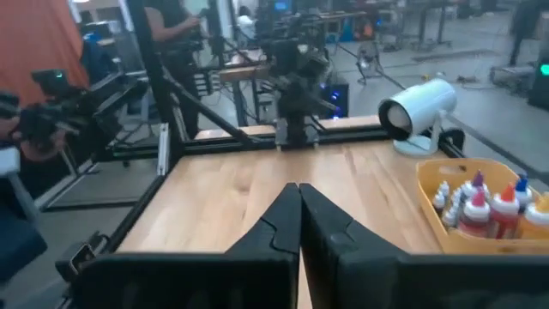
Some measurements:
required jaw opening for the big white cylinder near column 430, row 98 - 100 millimetres
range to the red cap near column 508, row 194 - 373 millimetres
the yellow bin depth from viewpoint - 511 millimetres
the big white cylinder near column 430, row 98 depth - 637 millimetres
